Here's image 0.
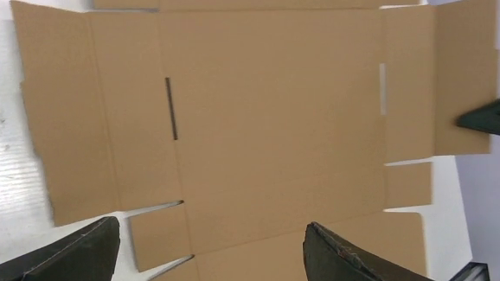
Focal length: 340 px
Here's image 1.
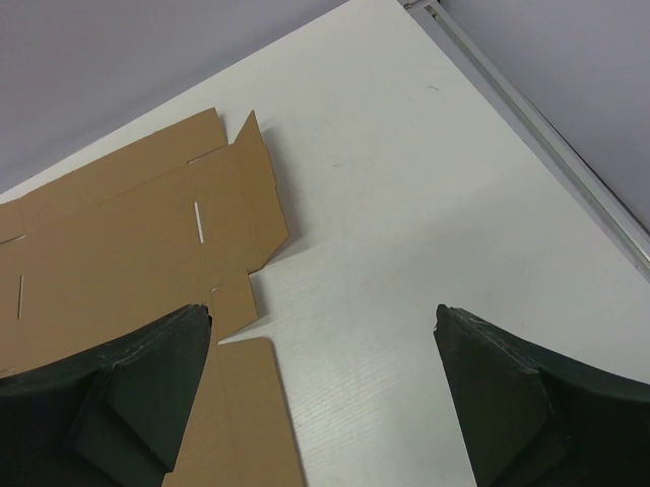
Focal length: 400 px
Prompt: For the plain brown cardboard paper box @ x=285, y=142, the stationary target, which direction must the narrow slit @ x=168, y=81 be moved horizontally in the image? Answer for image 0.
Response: right

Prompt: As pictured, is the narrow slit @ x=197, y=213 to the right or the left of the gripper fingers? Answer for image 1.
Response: left

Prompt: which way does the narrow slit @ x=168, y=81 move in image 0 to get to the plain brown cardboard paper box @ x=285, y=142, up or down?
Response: down

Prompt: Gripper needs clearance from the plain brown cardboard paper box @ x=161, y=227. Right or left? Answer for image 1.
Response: right

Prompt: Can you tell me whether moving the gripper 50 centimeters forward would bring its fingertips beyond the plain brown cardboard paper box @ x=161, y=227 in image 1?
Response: yes

